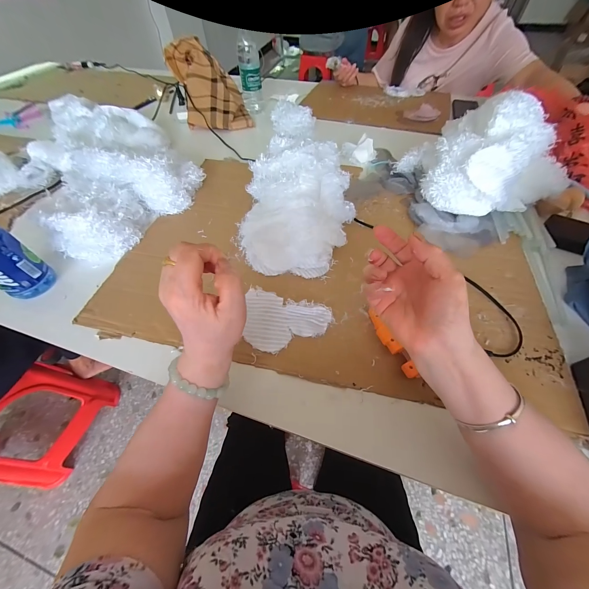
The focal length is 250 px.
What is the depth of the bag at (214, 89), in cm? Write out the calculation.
Edge pixels: (189, 36), (223, 130)
True size ≈ 32.5 cm
Size in the image = √((223 - 189)² + (130 - 36)²) = 100 px
Distance = focal length × true size / size in the image = 250 × 32.5 / 100 = 81.2 cm
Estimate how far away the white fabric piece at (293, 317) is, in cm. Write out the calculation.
Edge pixels: (245, 297), (333, 320)
True size ≈ 13.9 cm
Size in the image = √((333 - 245)² + (320 - 297)²) = 91 px
Distance = focal length × true size / size in the image = 250 × 13.9 / 91 = 38.2 cm
